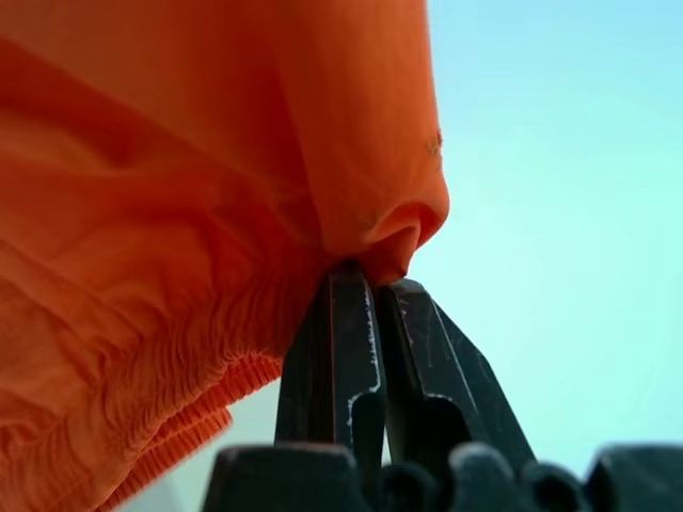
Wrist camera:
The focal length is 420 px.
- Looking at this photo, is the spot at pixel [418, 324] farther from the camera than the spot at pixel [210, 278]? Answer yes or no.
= No
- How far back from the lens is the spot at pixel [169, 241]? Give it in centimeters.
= 10
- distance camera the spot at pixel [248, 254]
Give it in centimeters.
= 10
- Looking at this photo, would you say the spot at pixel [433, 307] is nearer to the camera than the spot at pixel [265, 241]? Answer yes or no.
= Yes
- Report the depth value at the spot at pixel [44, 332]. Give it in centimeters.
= 11
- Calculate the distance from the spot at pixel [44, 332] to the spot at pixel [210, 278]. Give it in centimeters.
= 5
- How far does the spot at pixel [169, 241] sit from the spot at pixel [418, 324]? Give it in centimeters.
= 7
